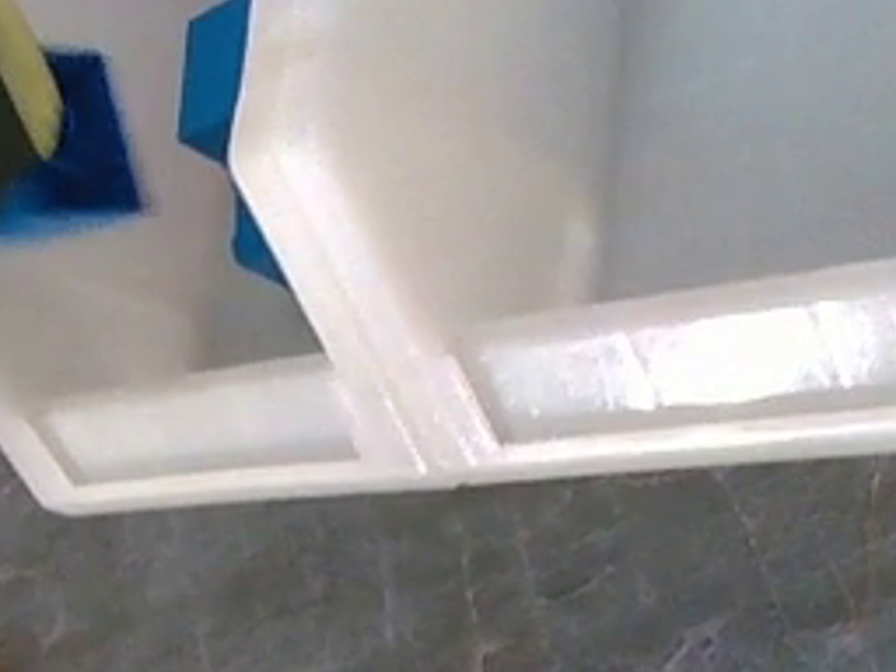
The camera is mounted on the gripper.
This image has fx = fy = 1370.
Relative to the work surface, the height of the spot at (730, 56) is 0 centimetres.
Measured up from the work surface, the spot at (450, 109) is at 5 centimetres.
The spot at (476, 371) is 4 centimetres above the work surface.
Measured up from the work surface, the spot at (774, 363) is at 4 centimetres.
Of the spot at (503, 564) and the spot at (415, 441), the spot at (503, 564) is lower.
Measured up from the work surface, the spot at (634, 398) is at 4 centimetres.
